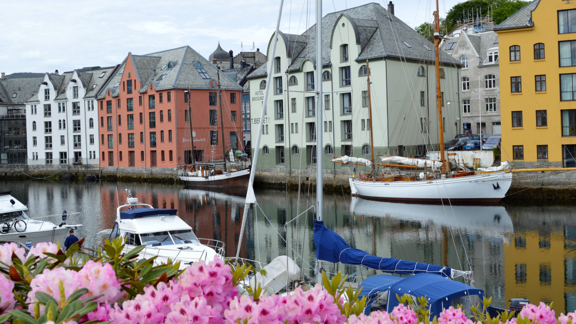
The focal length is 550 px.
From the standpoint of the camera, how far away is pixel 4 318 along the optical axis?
9.18ft

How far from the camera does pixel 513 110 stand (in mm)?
43523

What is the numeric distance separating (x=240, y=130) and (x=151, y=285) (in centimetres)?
7241

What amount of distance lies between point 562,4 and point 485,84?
24.3 meters

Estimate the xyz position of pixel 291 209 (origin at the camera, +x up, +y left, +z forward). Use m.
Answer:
(-3.60, -0.29, 42.20)

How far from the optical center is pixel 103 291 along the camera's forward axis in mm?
3167

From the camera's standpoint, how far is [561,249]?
25269mm

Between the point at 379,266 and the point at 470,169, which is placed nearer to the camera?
the point at 379,266

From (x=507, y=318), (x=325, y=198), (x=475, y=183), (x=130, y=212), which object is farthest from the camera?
(x=325, y=198)

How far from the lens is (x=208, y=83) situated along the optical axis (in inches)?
2866

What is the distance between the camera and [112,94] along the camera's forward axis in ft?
257

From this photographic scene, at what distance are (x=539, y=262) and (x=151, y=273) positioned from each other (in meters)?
23.0

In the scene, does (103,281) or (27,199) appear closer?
(103,281)

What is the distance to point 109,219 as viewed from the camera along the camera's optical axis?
128 ft

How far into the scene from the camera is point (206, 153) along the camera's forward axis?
71704 mm

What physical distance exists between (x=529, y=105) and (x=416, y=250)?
22646 millimetres

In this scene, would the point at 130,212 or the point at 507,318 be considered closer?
the point at 507,318

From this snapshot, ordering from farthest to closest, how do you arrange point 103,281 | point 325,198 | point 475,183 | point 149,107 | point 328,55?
point 149,107
point 328,55
point 325,198
point 475,183
point 103,281

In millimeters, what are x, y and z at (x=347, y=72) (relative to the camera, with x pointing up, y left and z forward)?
(9070, -5988, 55633)

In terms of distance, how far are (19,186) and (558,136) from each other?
62.0 meters

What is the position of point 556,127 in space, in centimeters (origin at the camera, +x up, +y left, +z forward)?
(264, -2047, 4198)

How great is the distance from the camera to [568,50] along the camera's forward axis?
42.2 meters

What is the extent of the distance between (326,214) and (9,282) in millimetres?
35608
